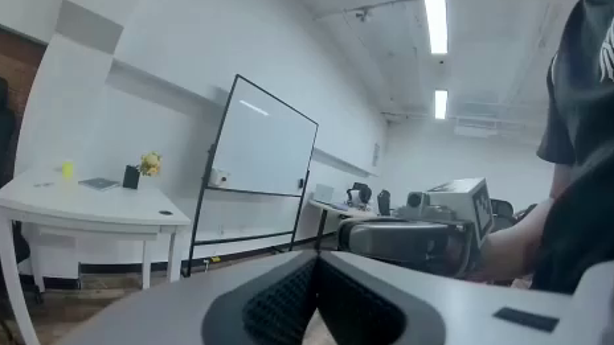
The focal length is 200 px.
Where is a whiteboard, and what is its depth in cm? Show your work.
Pixel: (265, 140)
Edge pixels: (253, 192), (276, 100)
Size in the image = √((276 − 253)² + (192 − 100)²) = 95 px
Real size ≈ 86.0 cm
Distance from the camera = focal length × real size / size in the image = 200 × 86.0 / 95 = 181.1 cm
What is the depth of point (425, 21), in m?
2.18
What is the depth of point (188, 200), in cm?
146.6
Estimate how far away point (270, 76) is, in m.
1.88
